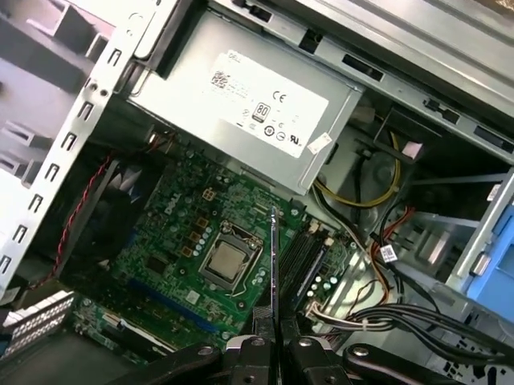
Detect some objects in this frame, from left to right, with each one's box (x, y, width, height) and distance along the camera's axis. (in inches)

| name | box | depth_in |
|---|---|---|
| black computer fan | [31, 151, 133, 114] | 9.7 |
| green motherboard | [63, 148, 245, 201] | 13.9 |
| silver computer processor | [199, 221, 64, 71] | 13.6 |
| black RAM module | [279, 225, 50, 87] | 13.5 |
| black cable bundle | [312, 185, 53, 60] | 13.2 |
| yellow cable | [314, 132, 87, 76] | 11.9 |
| black cable bundle | [349, 304, 165, 63] | 11.1 |
| black cable bundle | [377, 200, 63, 113] | 10.7 |
| blue plastic bracket | [467, 205, 47, 117] | 7.5 |

